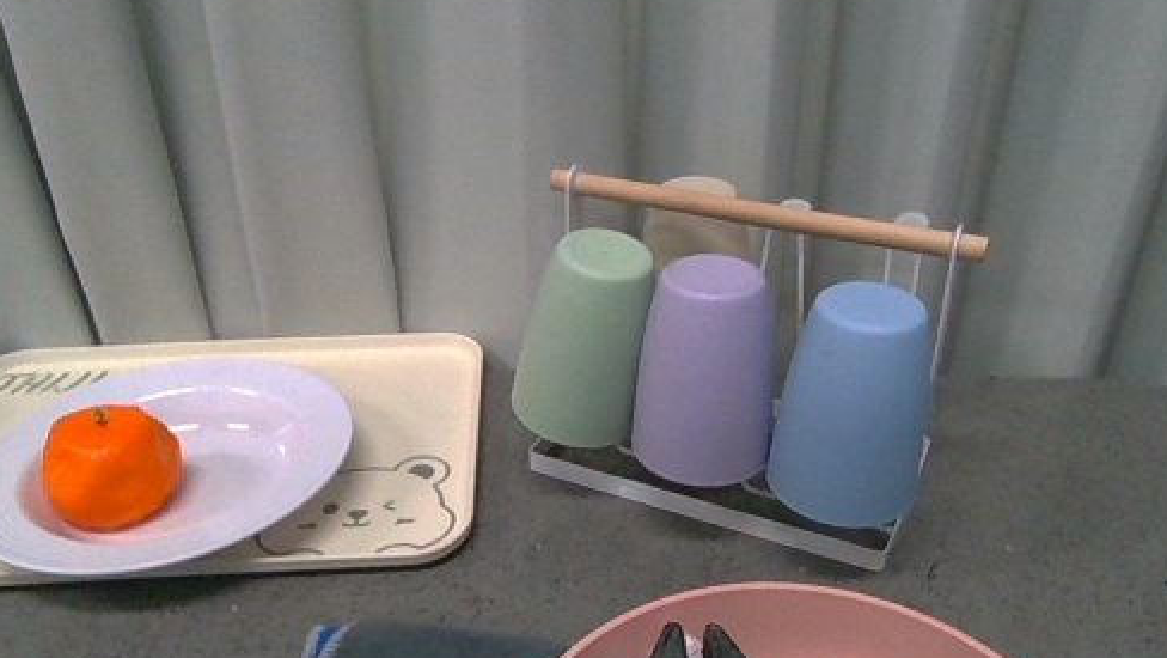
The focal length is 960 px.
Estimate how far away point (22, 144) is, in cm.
65.1
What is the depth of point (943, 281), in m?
0.505
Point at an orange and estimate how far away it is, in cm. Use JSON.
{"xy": [113, 465], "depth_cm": 53.7}
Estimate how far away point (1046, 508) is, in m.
0.586
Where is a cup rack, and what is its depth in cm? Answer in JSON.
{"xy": [744, 508], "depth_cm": 56.3}
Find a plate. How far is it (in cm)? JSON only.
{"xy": [261, 424], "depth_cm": 64.9}
